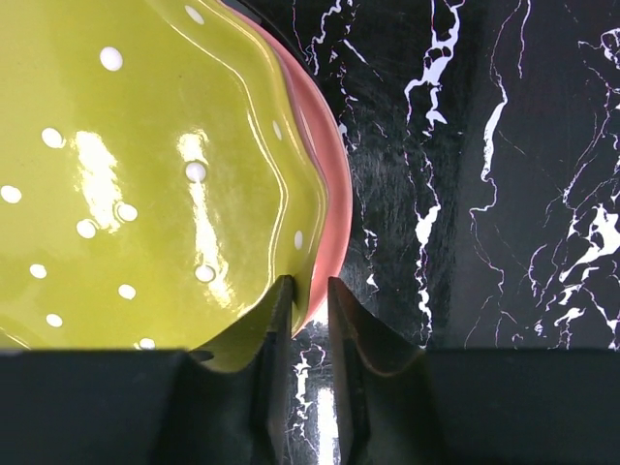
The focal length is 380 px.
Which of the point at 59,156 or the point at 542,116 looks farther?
the point at 542,116

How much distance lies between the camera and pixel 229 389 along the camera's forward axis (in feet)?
0.16

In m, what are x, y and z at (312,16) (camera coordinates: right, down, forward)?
(-0.001, -0.123, 0.210)

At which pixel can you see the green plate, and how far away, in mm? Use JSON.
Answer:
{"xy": [200, 184], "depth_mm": 142}

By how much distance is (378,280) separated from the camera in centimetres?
26.7

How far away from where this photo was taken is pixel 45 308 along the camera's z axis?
168 millimetres

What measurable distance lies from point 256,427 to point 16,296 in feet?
0.51

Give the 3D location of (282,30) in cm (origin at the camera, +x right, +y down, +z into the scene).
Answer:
(-1.8, -11.6, 21.2)

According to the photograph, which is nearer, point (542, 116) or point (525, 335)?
point (542, 116)

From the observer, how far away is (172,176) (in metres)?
0.14

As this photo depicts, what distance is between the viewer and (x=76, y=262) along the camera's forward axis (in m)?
0.16

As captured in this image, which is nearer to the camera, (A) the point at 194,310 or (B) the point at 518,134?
(A) the point at 194,310

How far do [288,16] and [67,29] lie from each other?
123mm

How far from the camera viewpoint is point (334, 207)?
19.7cm

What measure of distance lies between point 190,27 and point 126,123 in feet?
0.13

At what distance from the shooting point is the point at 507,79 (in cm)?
22.4

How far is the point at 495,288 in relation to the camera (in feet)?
0.89
